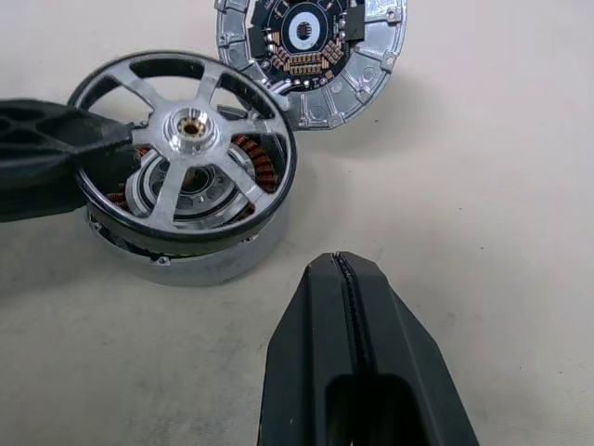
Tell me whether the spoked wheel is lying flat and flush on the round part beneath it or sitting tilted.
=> It looks tilted and not fully seated on the part beneath it.
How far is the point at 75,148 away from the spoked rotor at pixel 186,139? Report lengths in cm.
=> 3
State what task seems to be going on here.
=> A motor seems to be getting assembled or taken apart.
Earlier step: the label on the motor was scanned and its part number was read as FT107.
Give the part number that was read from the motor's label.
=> FT107
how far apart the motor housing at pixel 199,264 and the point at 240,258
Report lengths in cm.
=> 2
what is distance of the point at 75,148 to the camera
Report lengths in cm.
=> 11
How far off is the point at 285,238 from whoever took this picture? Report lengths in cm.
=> 17
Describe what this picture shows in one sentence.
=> A dark gripper reaches over a pale surface where a spoked metal wheel sits on a round part with copper windings, next to a round metal part holding a circuit board.
